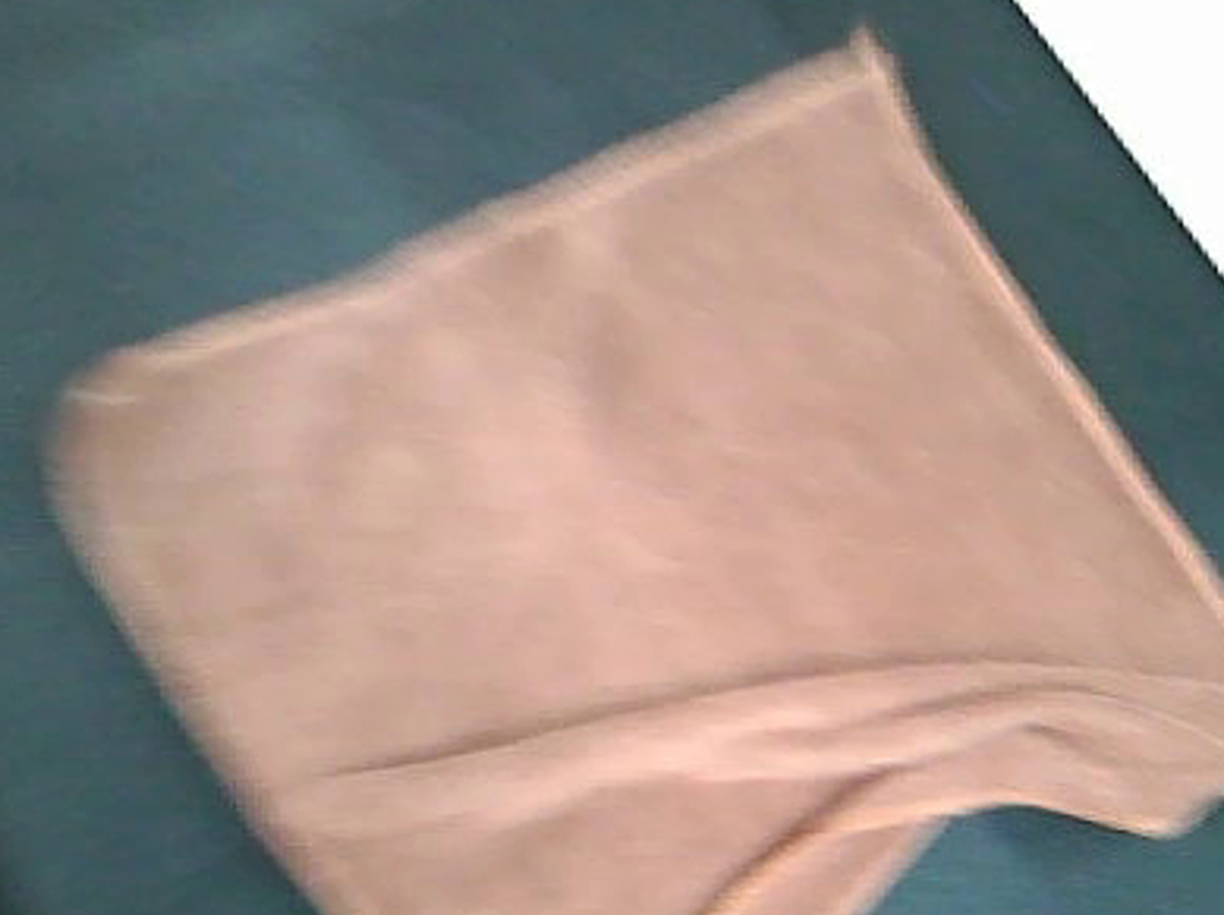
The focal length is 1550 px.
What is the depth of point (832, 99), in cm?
57.8
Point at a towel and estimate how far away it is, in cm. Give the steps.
Location: (640, 583)
Endpoints: (261, 836), (1097, 405)
Apparent size = √((1097 − 261)² + (836 − 405)²) = 941 px
Actual size ≈ 32.4 cm
Distance from the camera = focal length × actual size / apparent size = 1550 × 32.4 / 941 = 53.4 cm
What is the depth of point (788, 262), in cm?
55.6
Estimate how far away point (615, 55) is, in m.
0.57
